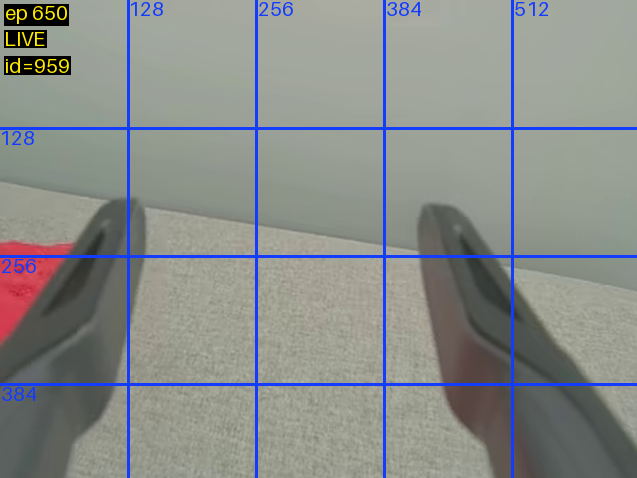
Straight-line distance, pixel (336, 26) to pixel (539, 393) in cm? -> 46 centimetres
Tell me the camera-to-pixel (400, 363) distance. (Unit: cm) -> 37 centimetres
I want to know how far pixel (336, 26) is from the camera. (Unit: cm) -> 51 centimetres
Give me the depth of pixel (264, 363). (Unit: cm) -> 35 centimetres
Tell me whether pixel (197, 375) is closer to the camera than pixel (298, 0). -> Yep
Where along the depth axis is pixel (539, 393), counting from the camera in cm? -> 8 centimetres
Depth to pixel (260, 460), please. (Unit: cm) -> 31 centimetres
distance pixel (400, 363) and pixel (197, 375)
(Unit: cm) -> 10 centimetres
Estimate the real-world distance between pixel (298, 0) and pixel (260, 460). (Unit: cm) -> 33 centimetres
